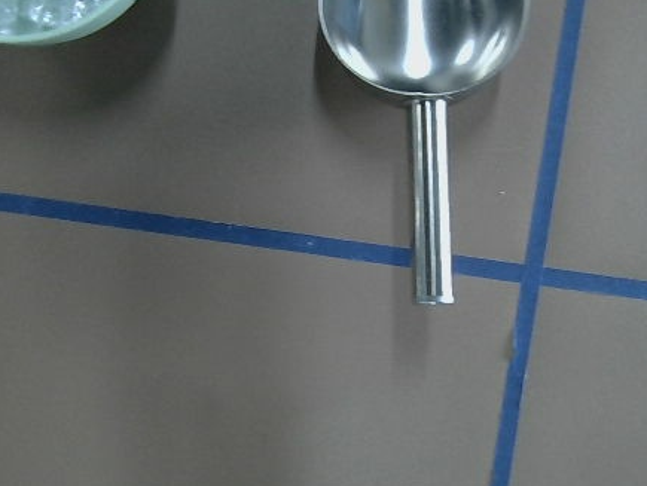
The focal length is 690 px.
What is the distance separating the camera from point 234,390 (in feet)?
1.191

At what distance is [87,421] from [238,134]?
17.0cm

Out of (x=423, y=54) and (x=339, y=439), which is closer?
(x=423, y=54)

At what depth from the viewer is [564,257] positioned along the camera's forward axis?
357 millimetres

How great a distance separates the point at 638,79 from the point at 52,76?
0.305 meters

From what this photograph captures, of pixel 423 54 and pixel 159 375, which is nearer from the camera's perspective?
pixel 423 54

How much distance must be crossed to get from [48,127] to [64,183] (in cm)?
3.0

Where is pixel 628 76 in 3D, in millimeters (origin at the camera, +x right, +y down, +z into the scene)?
(160, -87, 354)

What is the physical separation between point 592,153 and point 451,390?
14.5 cm

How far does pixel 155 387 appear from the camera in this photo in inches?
14.34

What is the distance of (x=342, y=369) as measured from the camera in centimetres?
36.1

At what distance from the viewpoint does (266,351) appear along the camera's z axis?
362 mm

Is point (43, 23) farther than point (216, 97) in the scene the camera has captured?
No

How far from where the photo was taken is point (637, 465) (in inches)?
14.03

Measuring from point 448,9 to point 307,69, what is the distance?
0.077 meters

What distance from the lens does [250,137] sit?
36.1 centimetres

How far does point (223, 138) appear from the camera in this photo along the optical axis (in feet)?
1.186

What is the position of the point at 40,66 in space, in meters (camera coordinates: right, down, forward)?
(-0.146, -0.092, 0.365)

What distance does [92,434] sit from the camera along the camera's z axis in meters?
0.365

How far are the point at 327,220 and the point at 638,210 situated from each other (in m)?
0.164

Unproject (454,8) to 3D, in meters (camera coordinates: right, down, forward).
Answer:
(0.064, -0.114, 0.333)
